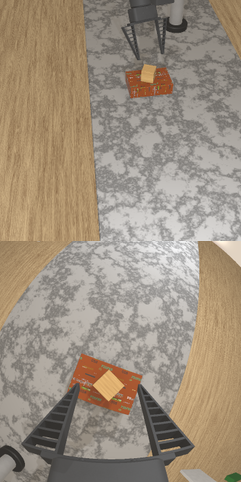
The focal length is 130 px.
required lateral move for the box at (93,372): left
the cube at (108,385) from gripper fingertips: 0.041 meters
